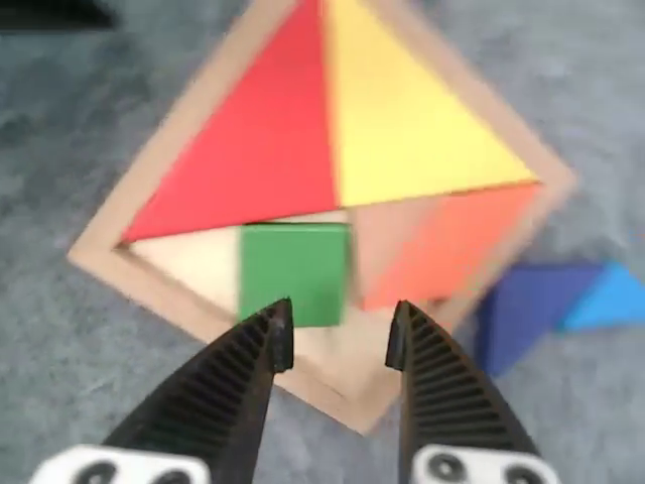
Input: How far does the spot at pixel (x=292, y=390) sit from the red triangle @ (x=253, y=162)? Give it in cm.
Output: 8.2 centimetres
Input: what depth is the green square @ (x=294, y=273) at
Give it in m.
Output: 0.153 metres
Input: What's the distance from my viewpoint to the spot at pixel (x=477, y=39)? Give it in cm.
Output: 15.8 centimetres
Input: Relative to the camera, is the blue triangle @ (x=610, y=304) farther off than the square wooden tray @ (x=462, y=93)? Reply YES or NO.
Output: YES
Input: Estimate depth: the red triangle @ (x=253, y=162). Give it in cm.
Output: 14.3 centimetres
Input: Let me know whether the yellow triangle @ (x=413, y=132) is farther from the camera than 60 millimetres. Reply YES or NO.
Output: YES
